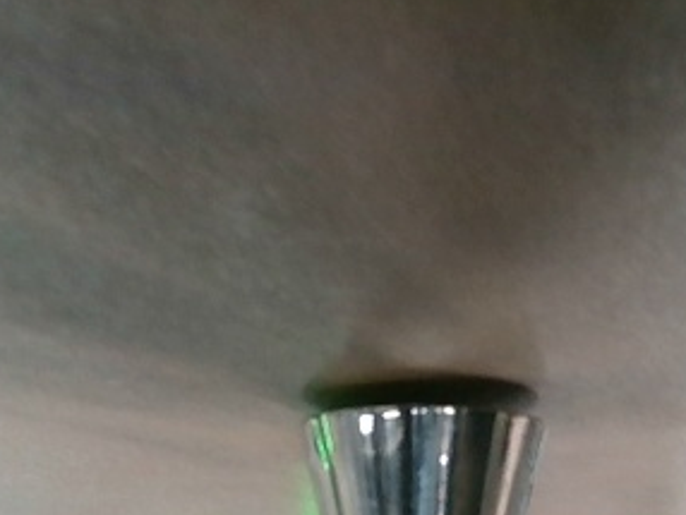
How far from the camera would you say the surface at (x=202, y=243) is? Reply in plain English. The camera sees the surface at (x=202, y=243) at a depth of 3.1 inches.
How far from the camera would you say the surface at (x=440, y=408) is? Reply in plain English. The camera sees the surface at (x=440, y=408) at a depth of 5.1 inches.
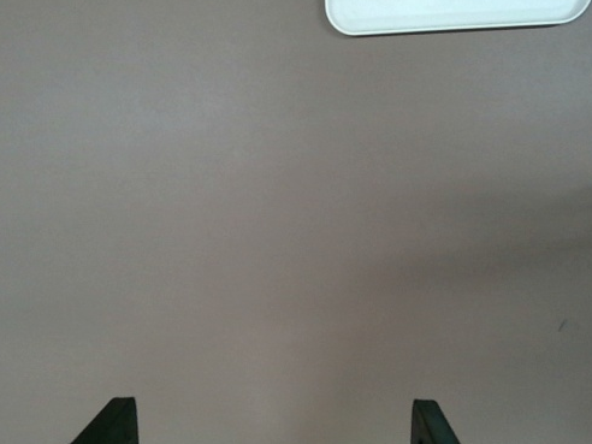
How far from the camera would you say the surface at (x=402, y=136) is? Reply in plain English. The camera sees the surface at (x=402, y=136) at a depth of 23.3 inches.
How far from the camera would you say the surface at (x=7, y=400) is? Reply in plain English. The camera sees the surface at (x=7, y=400) at a depth of 27.0 inches.
